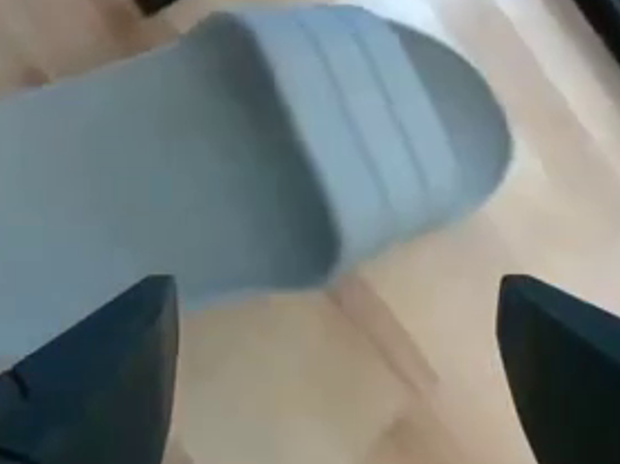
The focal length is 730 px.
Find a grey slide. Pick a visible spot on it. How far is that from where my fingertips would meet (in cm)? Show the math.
Where the fingertips would meet: pixel (363, 309), depth ≈ 10.9 cm
Grey slide: pixel (255, 152), depth ≈ 28.0 cm
Forward = object depth - fingertip depth = 28.0 - 10.9 = 17.1 cm
Right of the fingertips ≈ -2.5 cm
Down from the fingertips ≈ -3.1 cm
Straight-line distance = √(forward² + right² + down²) = √(17.1² + (-2.5)² + (-3.1)²) = 17.6 cm
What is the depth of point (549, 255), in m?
0.353
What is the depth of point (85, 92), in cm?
26.9
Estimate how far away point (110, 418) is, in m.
0.075
